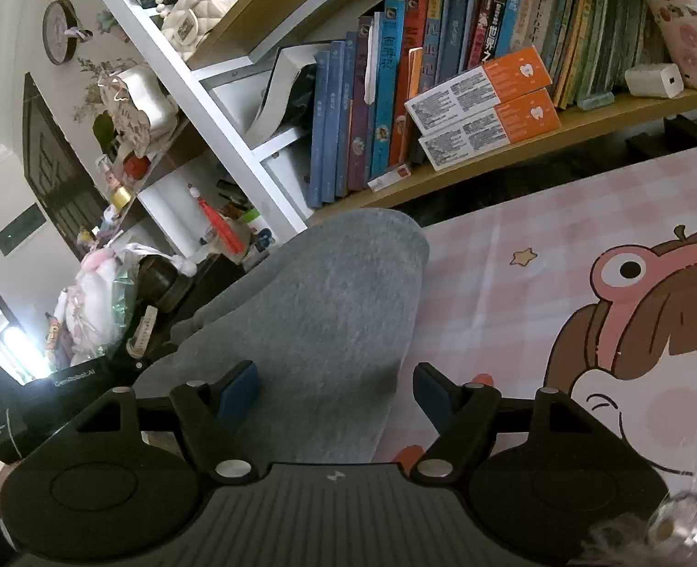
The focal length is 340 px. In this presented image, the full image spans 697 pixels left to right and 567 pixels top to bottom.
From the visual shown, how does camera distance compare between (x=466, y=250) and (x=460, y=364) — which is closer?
(x=460, y=364)

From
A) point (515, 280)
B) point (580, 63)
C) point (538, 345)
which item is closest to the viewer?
point (538, 345)

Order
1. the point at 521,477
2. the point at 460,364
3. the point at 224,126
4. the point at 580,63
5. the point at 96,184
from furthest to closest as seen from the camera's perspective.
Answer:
the point at 96,184
the point at 224,126
the point at 580,63
the point at 460,364
the point at 521,477

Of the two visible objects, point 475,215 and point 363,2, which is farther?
point 363,2

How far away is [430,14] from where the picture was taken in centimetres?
27.7

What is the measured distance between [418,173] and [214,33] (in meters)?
0.305

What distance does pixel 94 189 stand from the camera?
1264 millimetres

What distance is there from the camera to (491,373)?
0.517 feet

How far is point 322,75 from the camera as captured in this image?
0.380 m

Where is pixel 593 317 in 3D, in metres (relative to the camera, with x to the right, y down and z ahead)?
(0.124, 0.017, 0.139)

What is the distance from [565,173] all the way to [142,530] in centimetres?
53.0

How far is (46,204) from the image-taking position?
1751 millimetres

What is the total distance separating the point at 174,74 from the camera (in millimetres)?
343

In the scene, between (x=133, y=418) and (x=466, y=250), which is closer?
(x=133, y=418)

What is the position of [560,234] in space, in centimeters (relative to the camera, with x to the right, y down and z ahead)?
(14.9, -3.4, 20.4)

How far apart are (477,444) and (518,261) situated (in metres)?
0.181

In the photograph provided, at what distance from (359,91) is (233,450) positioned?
410 millimetres

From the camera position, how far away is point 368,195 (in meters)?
0.421

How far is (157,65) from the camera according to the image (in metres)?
0.340

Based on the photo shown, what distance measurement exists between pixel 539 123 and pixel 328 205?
32.4 centimetres

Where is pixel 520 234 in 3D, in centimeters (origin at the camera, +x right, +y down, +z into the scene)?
(13.1, -3.8, 23.7)

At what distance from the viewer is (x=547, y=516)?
0.126ft

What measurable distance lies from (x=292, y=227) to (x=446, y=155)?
215 mm
